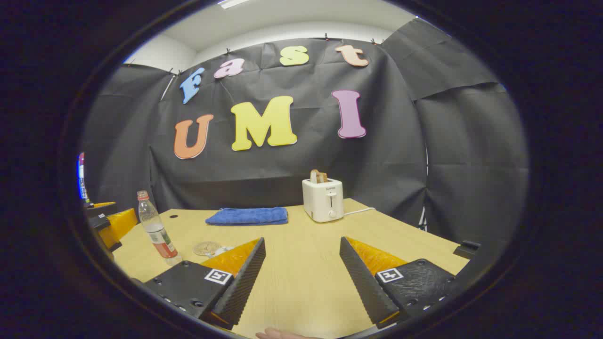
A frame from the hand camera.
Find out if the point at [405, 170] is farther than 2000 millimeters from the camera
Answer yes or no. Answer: no
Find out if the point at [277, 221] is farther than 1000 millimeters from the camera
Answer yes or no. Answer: no
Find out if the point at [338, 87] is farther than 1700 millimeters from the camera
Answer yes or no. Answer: no
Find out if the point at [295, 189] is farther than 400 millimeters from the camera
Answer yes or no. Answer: yes
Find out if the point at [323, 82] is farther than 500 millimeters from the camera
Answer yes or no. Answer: yes
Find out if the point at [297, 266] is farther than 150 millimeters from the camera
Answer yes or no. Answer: yes
